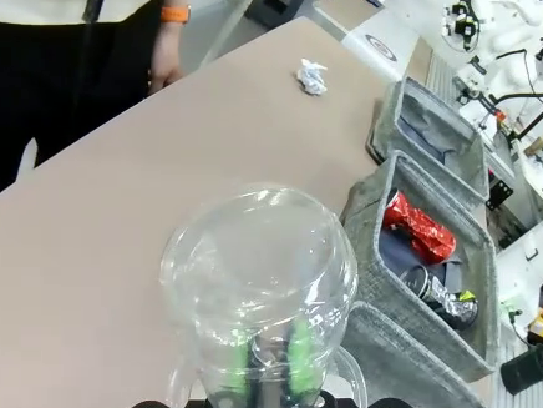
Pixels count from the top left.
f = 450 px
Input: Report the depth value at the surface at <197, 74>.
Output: around 61.1 cm
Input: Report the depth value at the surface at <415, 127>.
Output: around 93.8 cm
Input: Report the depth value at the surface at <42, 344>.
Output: around 28.4 cm
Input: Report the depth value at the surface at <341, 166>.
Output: around 67.3 cm
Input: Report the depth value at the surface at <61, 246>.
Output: around 34.1 cm
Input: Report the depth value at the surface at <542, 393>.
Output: around 91.4 cm
